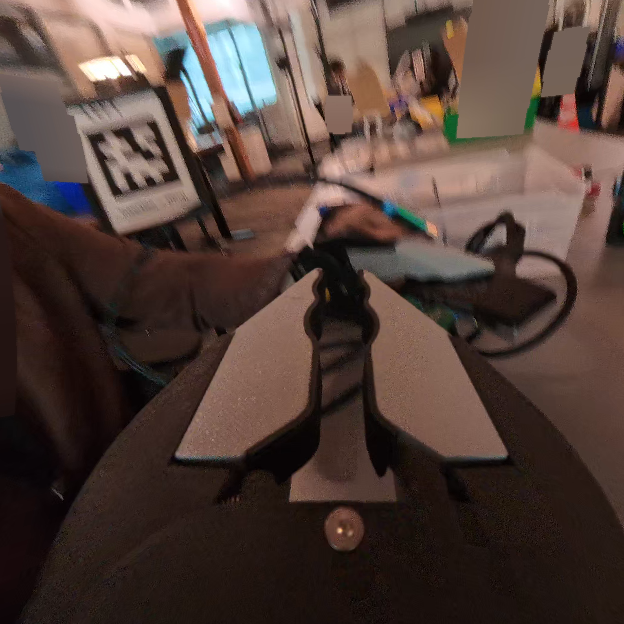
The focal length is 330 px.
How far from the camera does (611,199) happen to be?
477 millimetres

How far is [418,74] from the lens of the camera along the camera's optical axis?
4.174m

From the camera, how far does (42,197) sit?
1.716m

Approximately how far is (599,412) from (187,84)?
5684mm

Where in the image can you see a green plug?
[411, 218]

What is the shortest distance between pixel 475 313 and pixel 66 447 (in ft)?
1.407

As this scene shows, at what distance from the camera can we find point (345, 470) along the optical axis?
0.822 ft

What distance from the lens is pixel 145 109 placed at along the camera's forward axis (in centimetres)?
77.0

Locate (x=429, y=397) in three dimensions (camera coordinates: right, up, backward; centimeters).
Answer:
(2.8, -2.0, -7.5)

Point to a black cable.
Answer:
(570, 297)

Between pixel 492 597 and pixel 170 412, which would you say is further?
pixel 170 412

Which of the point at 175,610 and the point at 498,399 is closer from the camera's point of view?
the point at 175,610

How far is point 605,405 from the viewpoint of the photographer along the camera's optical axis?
228 mm

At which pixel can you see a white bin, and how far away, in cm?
[544, 183], 40.8 cm

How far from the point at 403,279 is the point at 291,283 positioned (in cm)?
12.7

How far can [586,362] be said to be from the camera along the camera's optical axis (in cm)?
26.2

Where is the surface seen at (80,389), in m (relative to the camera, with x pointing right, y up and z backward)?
(-0.259, -0.088, -0.405)

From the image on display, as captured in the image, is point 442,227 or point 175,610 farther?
point 442,227

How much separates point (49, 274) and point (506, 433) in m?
0.471

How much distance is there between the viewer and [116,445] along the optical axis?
0.071m
